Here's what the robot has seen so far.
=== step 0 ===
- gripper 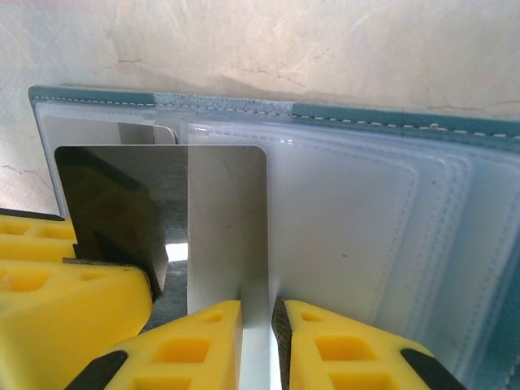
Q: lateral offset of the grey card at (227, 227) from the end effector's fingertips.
left 0.9 cm
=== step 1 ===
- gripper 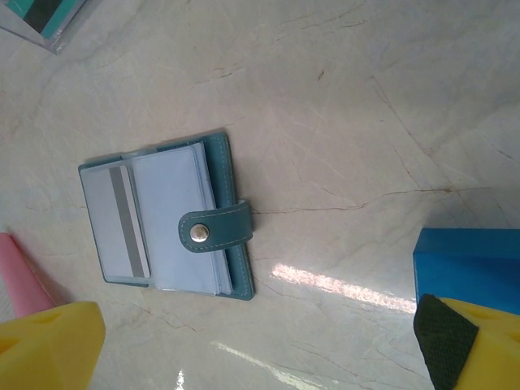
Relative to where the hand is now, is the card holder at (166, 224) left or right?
left
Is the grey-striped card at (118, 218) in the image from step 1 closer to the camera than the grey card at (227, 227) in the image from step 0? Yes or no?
no
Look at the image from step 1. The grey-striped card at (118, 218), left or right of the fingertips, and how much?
left 10.8 cm
